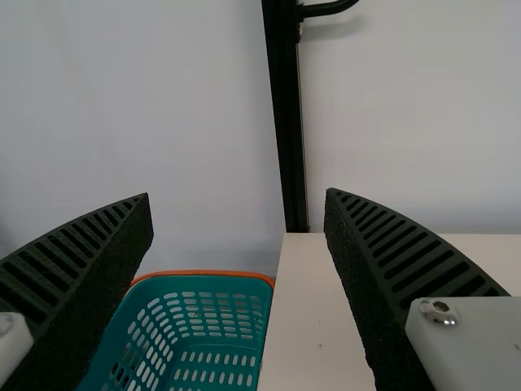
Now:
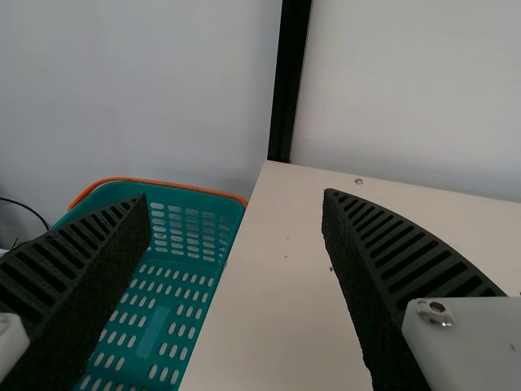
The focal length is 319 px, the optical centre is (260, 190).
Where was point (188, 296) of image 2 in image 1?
[232, 381]
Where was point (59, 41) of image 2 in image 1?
[80, 157]
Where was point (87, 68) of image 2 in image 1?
[106, 175]
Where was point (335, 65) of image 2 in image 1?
[334, 133]
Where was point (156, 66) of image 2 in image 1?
[167, 163]
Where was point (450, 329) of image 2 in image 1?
on the gripper
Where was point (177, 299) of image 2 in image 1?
[222, 386]
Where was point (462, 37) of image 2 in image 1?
[453, 88]
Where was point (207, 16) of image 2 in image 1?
[205, 114]
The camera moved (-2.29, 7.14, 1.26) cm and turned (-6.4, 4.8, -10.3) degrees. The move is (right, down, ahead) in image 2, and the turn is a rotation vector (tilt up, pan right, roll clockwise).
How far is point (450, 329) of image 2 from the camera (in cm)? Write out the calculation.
In image 1: it moves with the camera, so can't triangulate
Depth ~ 6.4 cm
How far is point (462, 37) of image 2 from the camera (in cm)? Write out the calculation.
In image 1: (453, 88)
Lens distortion: small
Without the rotation = (453, 88) rotated by (6.4, -4.8, 10.3) degrees = (442, 87)
Disparity in y = 87 - 37 = 50 px
Pixels from centre = 87 - 190 = -103 px
Depth = (focal length * move down - pixels from centre * move ahead) / disparity = (319 * 7.14 - (-103) * 1.26) / 50 = (2277.66 - (-129.78)) / 50 = 2407.44 / 50 = 48.1 cm
